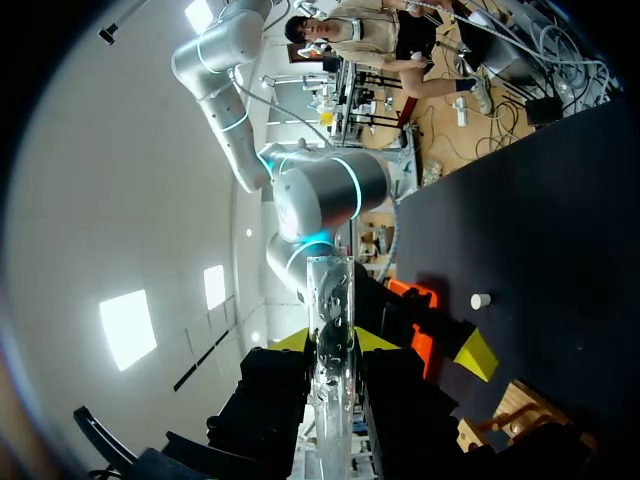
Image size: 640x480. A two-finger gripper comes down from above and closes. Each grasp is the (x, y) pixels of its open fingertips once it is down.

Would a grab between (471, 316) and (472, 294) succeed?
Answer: No

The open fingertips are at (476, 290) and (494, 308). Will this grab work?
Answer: Yes

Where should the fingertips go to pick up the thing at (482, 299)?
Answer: [[483, 286], [485, 314]]

